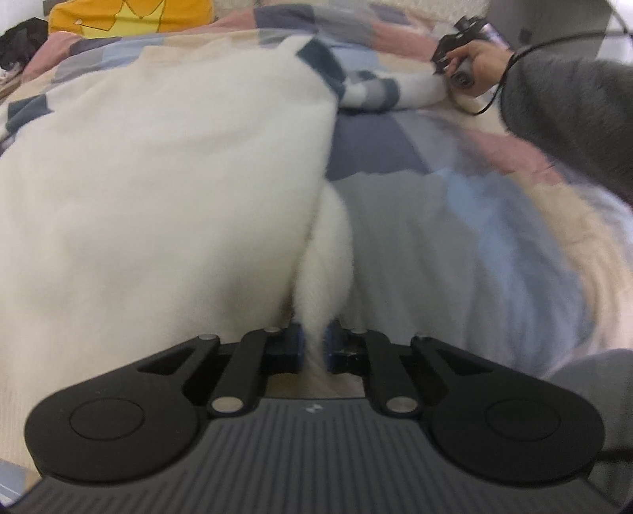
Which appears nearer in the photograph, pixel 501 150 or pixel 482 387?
pixel 482 387

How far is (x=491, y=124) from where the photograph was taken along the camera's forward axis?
484mm

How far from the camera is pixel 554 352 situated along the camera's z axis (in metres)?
0.204

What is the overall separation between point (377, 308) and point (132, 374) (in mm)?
172

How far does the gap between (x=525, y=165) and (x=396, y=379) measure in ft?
1.737

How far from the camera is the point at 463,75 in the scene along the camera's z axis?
36.4 cm

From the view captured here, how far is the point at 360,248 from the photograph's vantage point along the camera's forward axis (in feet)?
0.761

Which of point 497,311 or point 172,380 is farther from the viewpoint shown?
point 497,311

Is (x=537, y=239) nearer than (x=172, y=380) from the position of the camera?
No

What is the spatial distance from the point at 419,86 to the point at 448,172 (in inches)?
7.36

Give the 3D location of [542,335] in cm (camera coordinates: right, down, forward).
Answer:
(21.4, 8.2, 21.2)

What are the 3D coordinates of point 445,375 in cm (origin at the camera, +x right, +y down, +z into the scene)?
(3.5, 3.4, 7.0)

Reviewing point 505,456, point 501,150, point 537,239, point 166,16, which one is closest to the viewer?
point 505,456

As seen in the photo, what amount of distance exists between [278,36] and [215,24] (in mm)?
232

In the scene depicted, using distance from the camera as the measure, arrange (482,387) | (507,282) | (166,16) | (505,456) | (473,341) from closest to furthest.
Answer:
(505,456), (482,387), (473,341), (507,282), (166,16)

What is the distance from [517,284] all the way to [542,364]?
0.275ft

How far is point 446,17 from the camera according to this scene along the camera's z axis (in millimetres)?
952

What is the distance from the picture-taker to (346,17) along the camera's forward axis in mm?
687

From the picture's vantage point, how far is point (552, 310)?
22.5cm

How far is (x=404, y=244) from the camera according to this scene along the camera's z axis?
243 millimetres

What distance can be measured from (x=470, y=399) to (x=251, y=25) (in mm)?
926

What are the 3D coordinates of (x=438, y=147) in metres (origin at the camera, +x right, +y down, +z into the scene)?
(0.173, -0.143, 0.380)

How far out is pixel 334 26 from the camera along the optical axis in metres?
0.689
